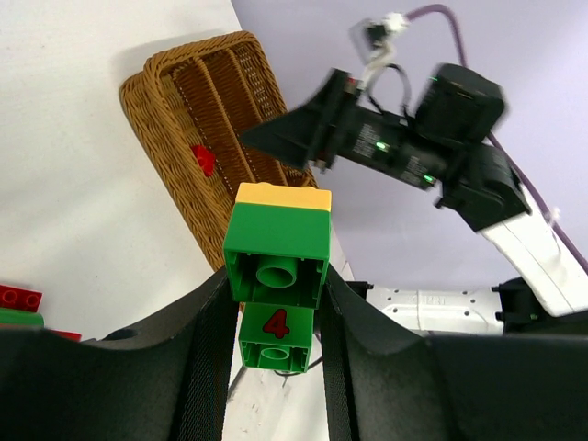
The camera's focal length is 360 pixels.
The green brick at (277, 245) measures 30 mm across.
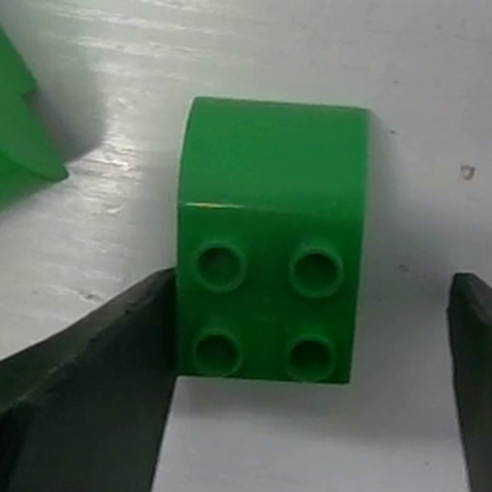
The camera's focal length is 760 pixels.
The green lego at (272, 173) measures 29 mm across.
